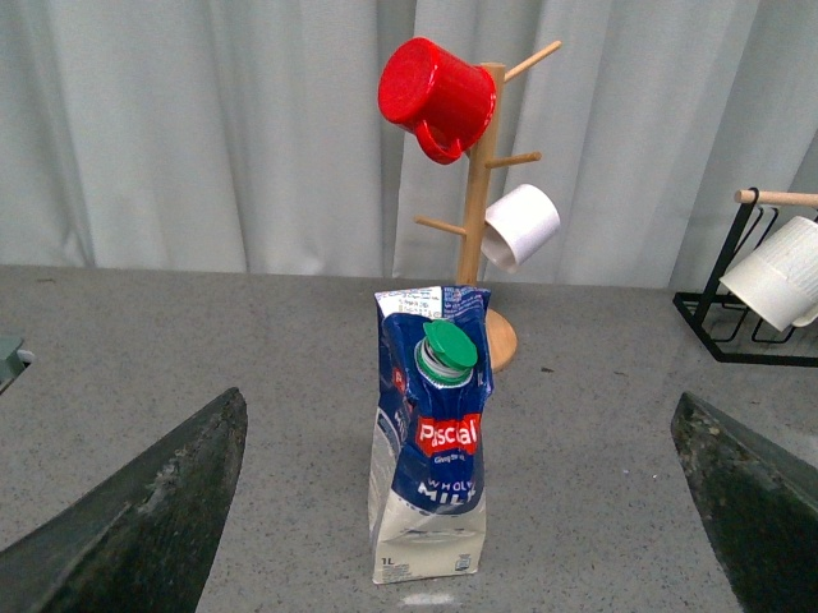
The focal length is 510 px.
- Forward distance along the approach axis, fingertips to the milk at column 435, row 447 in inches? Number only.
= 4.2
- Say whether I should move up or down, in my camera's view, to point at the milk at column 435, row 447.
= down
